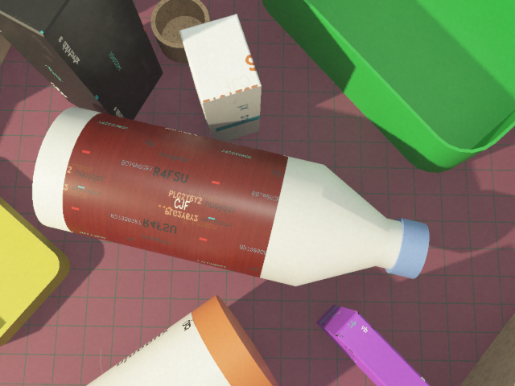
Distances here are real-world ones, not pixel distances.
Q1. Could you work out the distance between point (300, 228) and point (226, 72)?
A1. 8.2 cm.

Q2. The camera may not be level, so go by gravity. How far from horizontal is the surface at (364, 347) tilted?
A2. 0 deg.

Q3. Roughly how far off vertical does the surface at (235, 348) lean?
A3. 82 deg.

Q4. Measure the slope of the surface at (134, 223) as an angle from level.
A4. 44 deg.

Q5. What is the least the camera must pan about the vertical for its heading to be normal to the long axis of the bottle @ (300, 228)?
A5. 13 deg.

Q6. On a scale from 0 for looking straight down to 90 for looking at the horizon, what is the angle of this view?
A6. 10 deg.

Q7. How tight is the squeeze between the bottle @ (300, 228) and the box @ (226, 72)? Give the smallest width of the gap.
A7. 0.6 cm.

